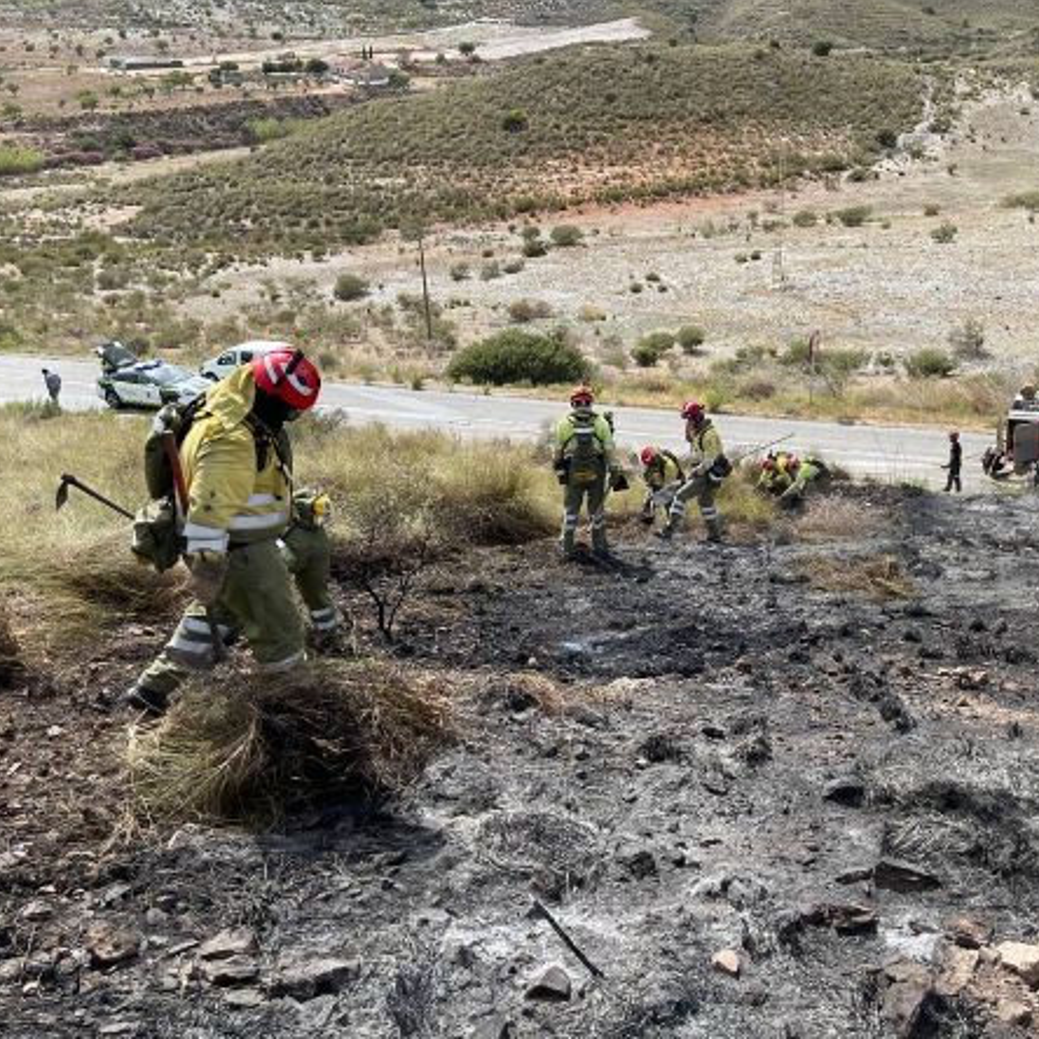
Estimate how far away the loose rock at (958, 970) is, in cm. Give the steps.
Edge pixels: (966, 948), (949, 995)
Real span ~ 20.3 cm
Span in pixels = sqrt((966 - 949)**2 + (995 - 948)**2) = 50 px
Focal length ~ 1210 px
Distance = focal length * real span / span in pixels = 1210 * 20.3 / 50 = 491.3 cm
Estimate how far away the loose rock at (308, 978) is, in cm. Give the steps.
Edge pixels: (267, 988), (360, 966)
Real span ~ 37.0 cm
Span in pixels = sqrt((360 - 267)**2 + (988 - 966)**2) = 96 px
Distance = focal length * real span / span in pixels = 1210 * 37.0 / 96 = 466.4 cm
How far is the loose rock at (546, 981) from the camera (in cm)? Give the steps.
Edge pixels: (525, 988), (572, 988)
Real span ~ 18.4 cm
Span in pixels = 572 - 525 = 47 px
Distance = focal length * real span / span in pixels = 1210 * 18.4 / 47 = 473.7 cm
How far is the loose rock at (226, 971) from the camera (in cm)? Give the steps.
Edge pixels: (201, 975), (259, 968)
Real span ~ 22.9 cm
Span in pixels = sqrt((259 - 201)**2 + (975 - 968)**2) = 58 px
Distance = focal length * real span / span in pixels = 1210 * 22.9 / 58 = 477.7 cm
